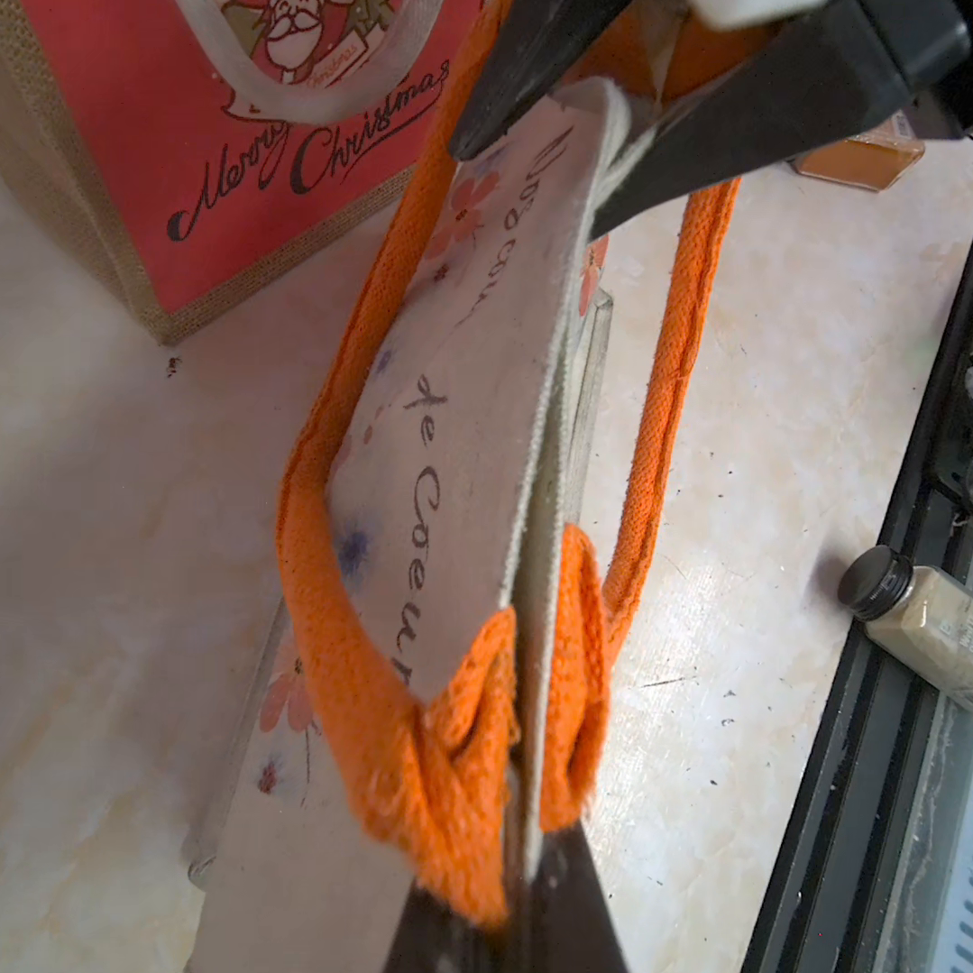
the bag @ <139, 95> or the orange strap @ <422, 760> nearest fingertips: the orange strap
